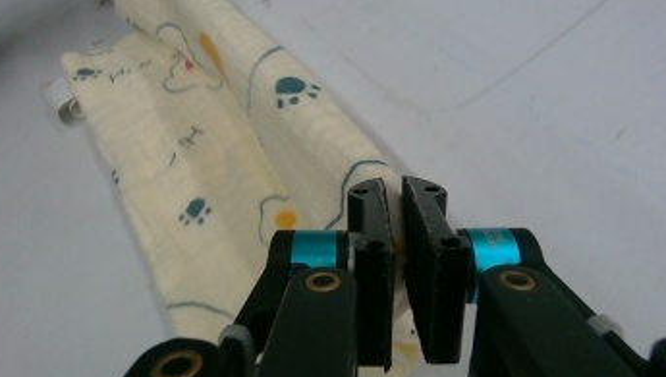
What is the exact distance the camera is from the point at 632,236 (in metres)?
0.14

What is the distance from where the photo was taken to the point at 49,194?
245mm

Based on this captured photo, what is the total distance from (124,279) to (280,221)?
8.0cm

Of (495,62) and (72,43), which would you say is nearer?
(495,62)

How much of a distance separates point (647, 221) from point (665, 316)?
33mm

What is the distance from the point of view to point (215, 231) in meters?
0.19

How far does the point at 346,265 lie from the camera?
0.08 meters

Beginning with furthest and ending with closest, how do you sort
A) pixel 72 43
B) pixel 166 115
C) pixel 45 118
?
1. pixel 72 43
2. pixel 45 118
3. pixel 166 115

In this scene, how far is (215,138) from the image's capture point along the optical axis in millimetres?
222

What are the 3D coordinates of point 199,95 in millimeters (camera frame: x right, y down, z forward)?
(-76, -53, 245)

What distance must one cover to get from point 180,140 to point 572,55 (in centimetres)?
19.9

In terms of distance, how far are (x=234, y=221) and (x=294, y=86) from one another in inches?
2.59

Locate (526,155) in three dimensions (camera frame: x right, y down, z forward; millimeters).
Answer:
(79, -13, 170)

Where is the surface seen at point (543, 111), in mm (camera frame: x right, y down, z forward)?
(91, -33, 178)

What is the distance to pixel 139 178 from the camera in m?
0.22

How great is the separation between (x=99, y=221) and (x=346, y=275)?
196 mm

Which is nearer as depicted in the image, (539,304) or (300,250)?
(539,304)

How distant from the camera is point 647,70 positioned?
6.83 inches

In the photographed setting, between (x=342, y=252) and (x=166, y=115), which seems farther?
(x=166, y=115)

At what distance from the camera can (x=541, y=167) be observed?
6.50 inches

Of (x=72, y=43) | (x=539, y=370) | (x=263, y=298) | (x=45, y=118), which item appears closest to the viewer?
(x=539, y=370)

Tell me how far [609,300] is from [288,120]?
0.435 feet

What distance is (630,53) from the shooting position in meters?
0.18
